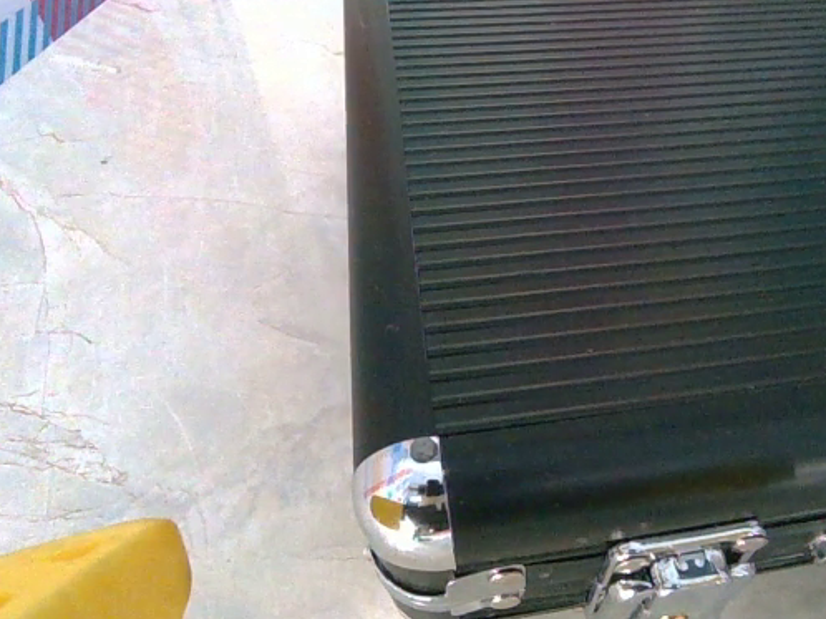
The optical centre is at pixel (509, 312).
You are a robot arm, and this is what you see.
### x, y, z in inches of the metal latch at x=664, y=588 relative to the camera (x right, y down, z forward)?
(1.0, 1.7, 4.1)

